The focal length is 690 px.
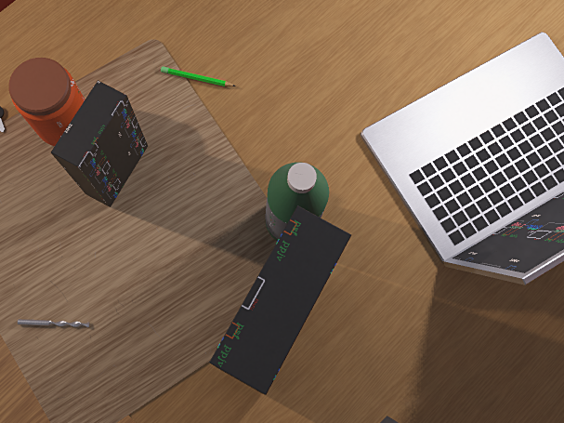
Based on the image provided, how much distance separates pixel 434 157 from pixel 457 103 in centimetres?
8.7

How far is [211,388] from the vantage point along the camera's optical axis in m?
0.854

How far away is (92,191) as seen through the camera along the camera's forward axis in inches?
33.40

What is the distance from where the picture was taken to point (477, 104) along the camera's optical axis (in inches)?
37.48

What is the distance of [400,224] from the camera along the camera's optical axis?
3.009 feet

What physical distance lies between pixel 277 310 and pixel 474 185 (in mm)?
385

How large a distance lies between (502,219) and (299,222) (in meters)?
0.349

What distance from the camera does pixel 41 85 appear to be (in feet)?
2.668

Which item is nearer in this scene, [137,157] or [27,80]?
[27,80]

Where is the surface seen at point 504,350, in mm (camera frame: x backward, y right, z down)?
(-882, 284, 177)

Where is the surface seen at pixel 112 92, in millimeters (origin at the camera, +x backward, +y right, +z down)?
(-765, -187, -131)

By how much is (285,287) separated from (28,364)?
37.6 cm

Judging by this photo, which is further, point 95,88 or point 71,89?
point 71,89

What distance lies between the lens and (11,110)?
0.933 metres

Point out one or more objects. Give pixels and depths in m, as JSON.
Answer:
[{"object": "laptop", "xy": [491, 164], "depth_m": 0.930}, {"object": "box", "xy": [280, 300], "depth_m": 0.673}]

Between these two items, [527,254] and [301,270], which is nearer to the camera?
[301,270]

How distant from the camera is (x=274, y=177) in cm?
77.6

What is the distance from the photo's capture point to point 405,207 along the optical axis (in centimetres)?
92.3
